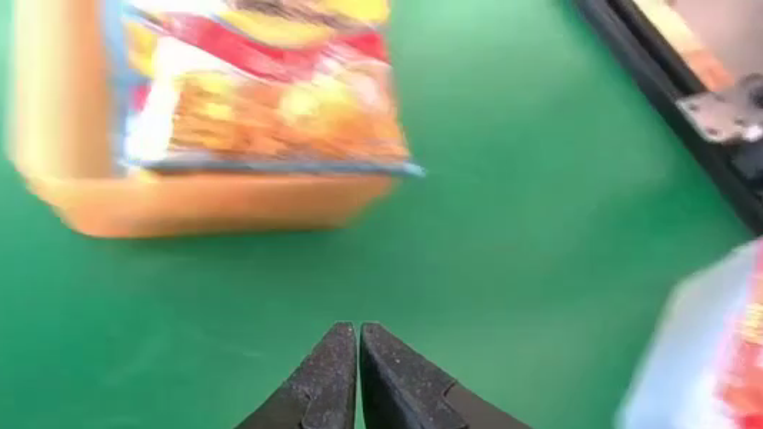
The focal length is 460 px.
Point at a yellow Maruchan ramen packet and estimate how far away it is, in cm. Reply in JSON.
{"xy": [256, 80], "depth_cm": 21.9}
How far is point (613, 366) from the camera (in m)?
0.311
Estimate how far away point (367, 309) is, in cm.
27.6
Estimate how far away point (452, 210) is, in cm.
32.4
